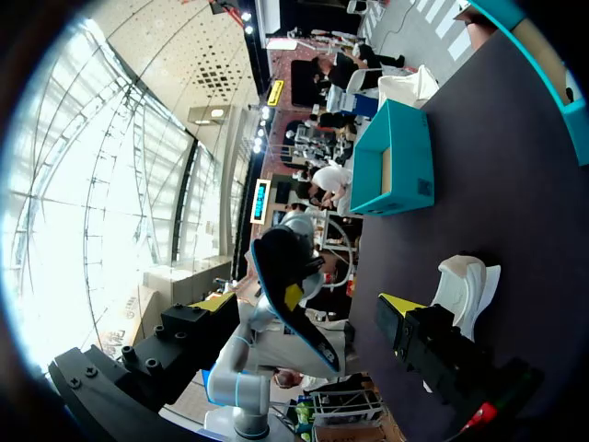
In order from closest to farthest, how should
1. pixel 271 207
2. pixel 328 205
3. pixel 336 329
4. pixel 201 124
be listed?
pixel 336 329, pixel 328 205, pixel 201 124, pixel 271 207

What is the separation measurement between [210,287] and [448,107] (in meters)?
7.338

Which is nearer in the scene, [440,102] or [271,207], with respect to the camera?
[440,102]

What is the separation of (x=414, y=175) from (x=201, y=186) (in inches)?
278.08

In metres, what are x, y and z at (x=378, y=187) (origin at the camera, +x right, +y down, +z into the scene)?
(0.305, -0.169, 0.786)

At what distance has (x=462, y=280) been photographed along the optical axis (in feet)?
0.696

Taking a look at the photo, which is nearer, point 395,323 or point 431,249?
point 395,323

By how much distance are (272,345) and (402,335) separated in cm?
107.7

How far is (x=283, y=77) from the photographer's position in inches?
204.37

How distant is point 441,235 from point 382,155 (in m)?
0.518

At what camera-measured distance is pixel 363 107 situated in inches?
101.55

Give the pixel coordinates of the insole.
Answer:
[275, 273]

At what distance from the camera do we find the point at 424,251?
0.453 metres

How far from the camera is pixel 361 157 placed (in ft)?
2.566

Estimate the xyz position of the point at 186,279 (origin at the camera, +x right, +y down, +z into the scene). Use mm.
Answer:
(-3675, 1598, 4873)

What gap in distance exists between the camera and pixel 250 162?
7185 mm

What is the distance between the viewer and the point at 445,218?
1.245 feet

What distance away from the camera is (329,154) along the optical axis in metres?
4.849
